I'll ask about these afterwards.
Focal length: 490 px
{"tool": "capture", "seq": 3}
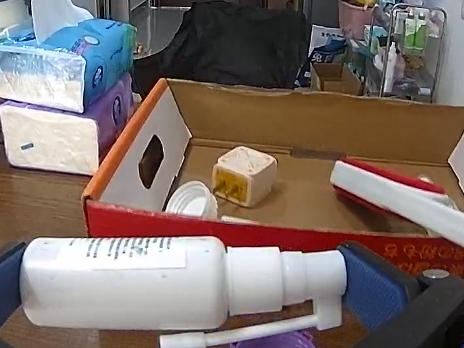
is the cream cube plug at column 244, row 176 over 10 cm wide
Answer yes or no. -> no
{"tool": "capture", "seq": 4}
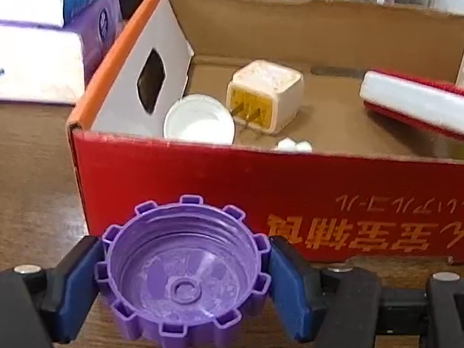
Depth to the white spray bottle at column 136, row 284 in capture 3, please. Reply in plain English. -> It's about 12.6 cm away.
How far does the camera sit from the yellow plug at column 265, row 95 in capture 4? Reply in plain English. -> It's about 31.5 cm away.
